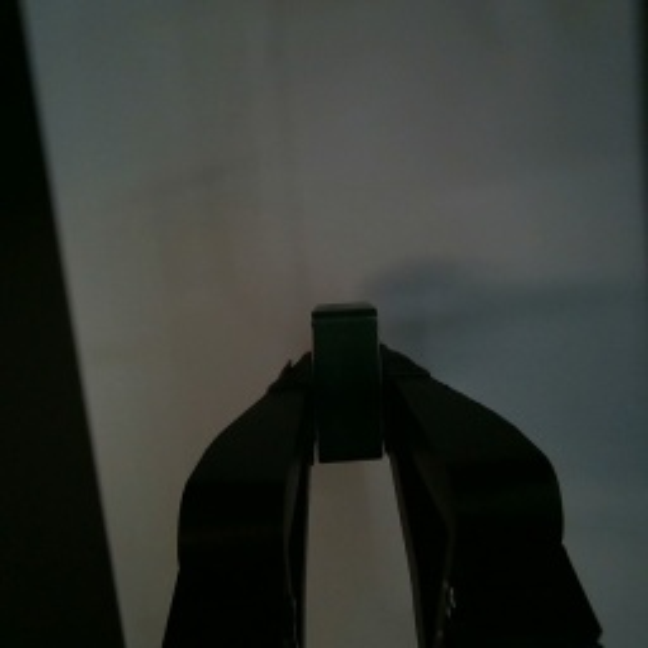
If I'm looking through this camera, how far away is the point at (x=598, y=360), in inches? 7.3 inches.
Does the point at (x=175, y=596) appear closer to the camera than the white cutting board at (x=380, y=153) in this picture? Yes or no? Yes.
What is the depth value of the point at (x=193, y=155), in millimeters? 200 millimeters.
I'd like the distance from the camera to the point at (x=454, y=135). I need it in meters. 0.184 meters.
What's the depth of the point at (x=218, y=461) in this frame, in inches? 3.1 inches.
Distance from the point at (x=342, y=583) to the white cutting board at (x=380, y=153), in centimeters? 16.4 centimeters.
